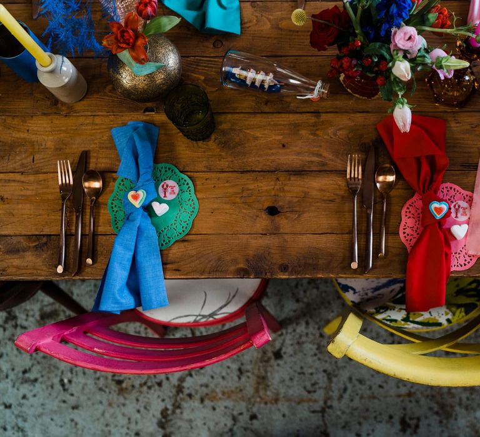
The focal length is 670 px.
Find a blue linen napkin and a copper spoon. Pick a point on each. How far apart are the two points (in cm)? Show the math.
Blue linen napkin: pixel (135, 231), depth ≈ 118.4 cm
Copper spoon: pixel (93, 196), depth ≈ 122.8 cm
Offset in the image plane ≈ 10.6 cm
Depth offset = 122.8 - 118.4 = 4.4 cm
Straight-line distance = √(offset in the image plane² + depth offset²) = √(10.6² + 4.4²) = 11.5 cm
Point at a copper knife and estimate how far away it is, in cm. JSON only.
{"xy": [369, 202], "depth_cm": 119.4}
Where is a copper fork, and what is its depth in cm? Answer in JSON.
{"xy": [354, 191], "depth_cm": 120.6}
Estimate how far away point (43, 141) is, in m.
1.251
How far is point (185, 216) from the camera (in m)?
1.219
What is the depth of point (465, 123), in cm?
121.9
